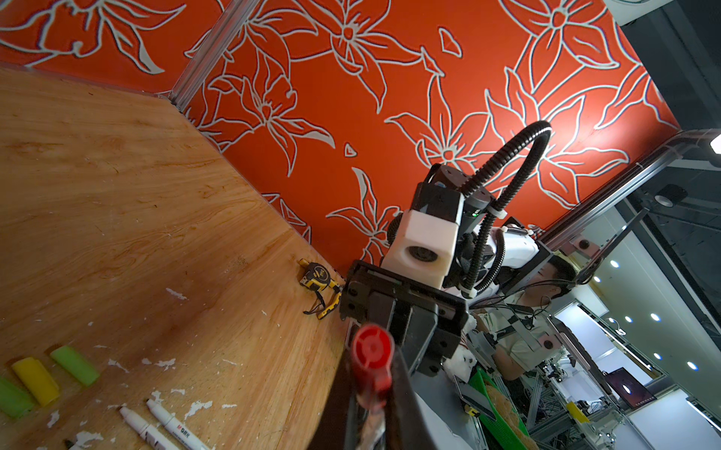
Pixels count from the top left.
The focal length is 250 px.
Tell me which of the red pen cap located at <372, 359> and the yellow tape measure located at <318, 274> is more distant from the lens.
yellow tape measure
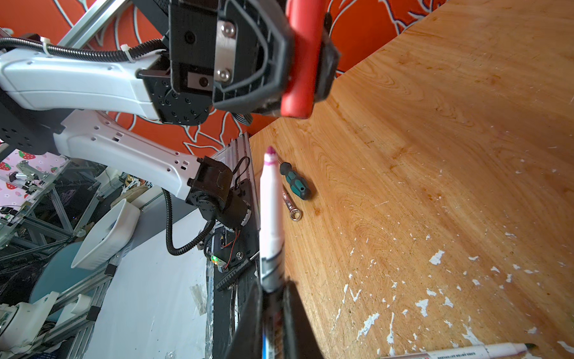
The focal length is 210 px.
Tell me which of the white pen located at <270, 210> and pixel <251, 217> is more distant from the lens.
pixel <251, 217>
